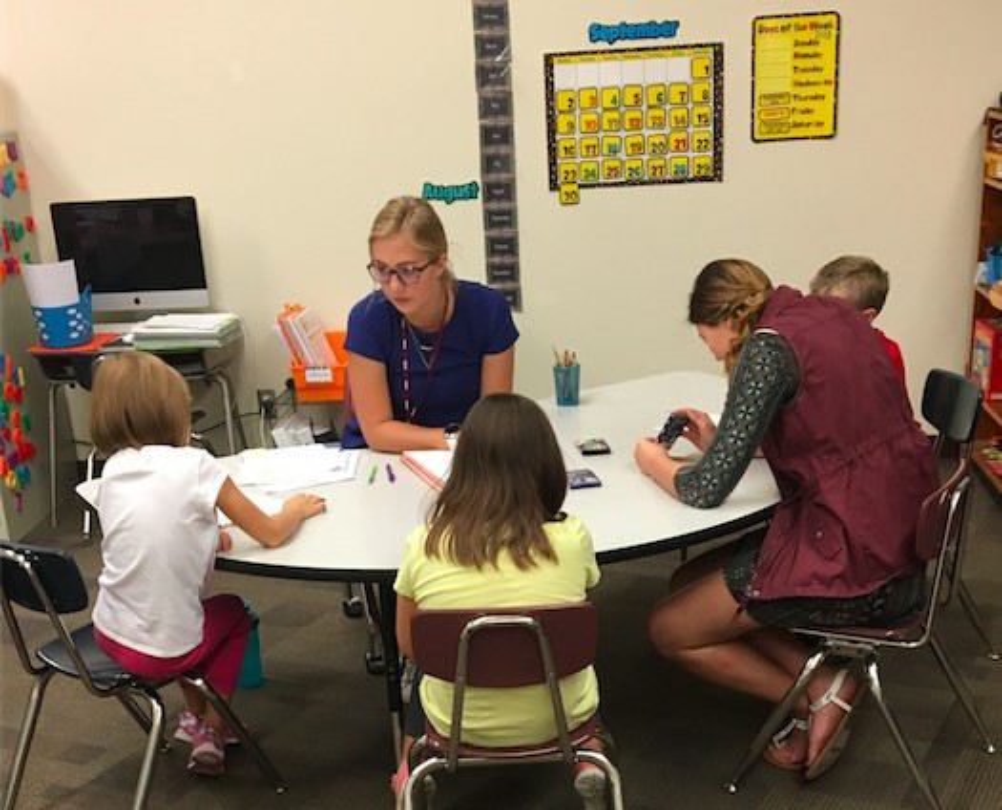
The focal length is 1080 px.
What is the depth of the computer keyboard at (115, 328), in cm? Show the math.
Edge pixels: (93, 325), (137, 324)
Actual size across the line of sight ≈ 17.8 cm
Size in pixels = √((137 - 93)² + (325 - 324)²) = 44 px
Depth = focal length × actual size / size in pixels = 1080 × 17.8 / 44 = 436.9 cm
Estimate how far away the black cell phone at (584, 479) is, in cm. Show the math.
Edge pixels: (567, 484), (601, 481)
Actual size across the line of sight ≈ 7.5 cm
Size in pixels = √((601 - 567)² + (484 - 481)²) = 34 px
Depth = focal length × actual size / size in pixels = 1080 × 7.5 / 34 = 238.2 cm
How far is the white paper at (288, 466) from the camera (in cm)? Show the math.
Edge pixels: (231, 475), (358, 464)
Actual size across the line of sight ≈ 30.1 cm
Size in pixels = √((358 - 231)² + (475 - 464)²) = 127 px
Depth = focal length × actual size / size in pixels = 1080 × 30.1 / 127 = 256.0 cm
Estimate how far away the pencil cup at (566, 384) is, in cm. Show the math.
Edge pixels: (566, 365), (566, 406)
Actual size across the line of sight ≈ 11.2 cm
Size in pixels = 406 - 365 = 41 px
Depth = focal length × actual size / size in pixels = 1080 × 11.2 / 41 = 295.0 cm
